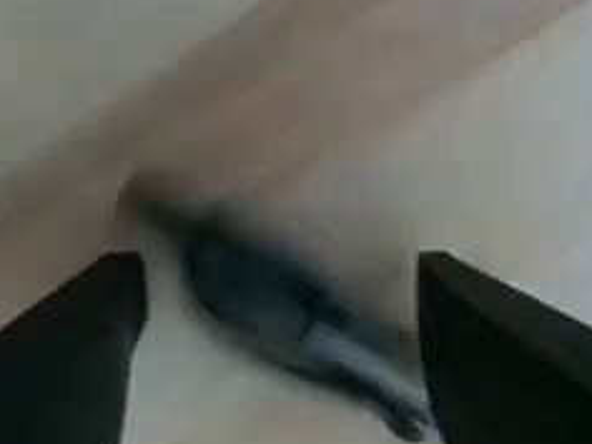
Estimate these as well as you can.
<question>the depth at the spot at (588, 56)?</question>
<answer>0.11 metres.</answer>
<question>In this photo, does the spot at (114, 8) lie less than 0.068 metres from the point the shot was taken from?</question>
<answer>No.</answer>
